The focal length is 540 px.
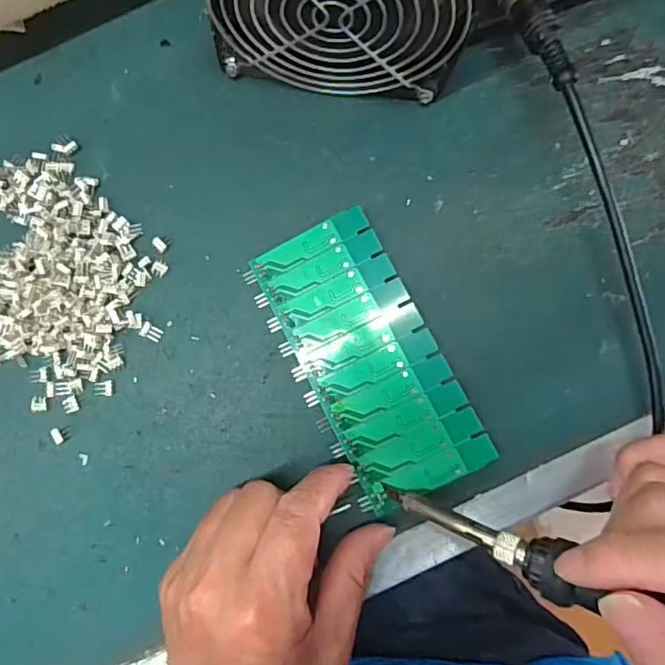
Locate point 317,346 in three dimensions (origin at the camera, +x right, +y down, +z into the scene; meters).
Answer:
(-0.009, 0.006, 0.275)

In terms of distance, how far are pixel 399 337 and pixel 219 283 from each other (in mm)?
97

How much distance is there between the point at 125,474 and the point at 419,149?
22.9cm

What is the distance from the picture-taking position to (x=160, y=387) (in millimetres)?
272

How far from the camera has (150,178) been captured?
28.5 cm

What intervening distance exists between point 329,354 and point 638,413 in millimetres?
150

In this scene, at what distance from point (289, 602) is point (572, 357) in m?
0.18

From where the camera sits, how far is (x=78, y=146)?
0.28m

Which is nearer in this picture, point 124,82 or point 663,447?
point 663,447

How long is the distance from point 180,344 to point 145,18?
0.19m

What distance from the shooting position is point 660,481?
8.68 inches

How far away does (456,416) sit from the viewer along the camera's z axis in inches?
10.66

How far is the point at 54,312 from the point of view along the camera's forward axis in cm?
26.1

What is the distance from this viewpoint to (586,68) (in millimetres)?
312

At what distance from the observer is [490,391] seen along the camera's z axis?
28.9cm

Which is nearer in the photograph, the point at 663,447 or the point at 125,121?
the point at 663,447

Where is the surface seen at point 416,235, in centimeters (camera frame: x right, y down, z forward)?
(4.2, -5.2, 29.3)

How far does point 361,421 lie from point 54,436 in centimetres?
15.4

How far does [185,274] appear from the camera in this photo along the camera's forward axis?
0.919ft

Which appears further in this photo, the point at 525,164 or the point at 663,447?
the point at 525,164

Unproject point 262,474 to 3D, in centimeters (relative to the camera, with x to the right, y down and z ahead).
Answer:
(-3.6, 7.0, 27.2)
